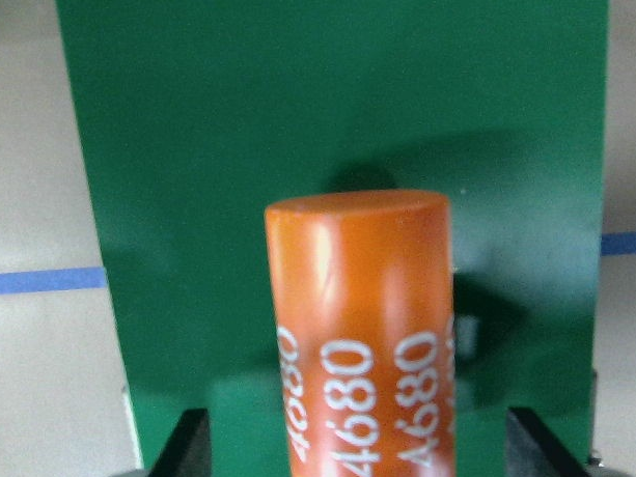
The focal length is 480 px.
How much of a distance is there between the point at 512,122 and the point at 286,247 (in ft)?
0.255

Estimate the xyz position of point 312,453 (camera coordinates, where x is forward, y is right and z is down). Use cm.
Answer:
(11.9, -0.1, 5.4)

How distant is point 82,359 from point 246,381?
0.124 metres

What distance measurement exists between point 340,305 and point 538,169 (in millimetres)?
77

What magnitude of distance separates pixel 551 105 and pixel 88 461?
266mm

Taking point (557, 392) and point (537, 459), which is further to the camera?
point (557, 392)

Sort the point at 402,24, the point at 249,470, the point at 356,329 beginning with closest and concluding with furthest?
the point at 356,329, the point at 402,24, the point at 249,470

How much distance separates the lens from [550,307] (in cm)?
14.8

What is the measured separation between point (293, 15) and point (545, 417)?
5.81 inches

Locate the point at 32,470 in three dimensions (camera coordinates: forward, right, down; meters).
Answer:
(0.251, -0.149, 0.121)

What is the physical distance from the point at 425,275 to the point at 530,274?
0.055 m

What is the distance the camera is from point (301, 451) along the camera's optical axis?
122mm

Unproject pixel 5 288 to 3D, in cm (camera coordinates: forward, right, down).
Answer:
(23.0, -14.9, 2.4)

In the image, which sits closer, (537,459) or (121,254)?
(537,459)

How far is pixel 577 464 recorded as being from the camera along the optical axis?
112 mm

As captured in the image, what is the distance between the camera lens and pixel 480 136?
14.0 centimetres

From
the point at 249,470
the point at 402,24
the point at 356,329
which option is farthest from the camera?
the point at 249,470

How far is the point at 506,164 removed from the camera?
0.460 feet

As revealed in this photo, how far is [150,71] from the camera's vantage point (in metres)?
0.136

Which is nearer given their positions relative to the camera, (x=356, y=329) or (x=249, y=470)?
(x=356, y=329)

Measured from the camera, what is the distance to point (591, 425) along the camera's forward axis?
0.520ft

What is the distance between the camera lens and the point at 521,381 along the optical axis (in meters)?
0.154

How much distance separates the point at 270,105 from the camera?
139mm
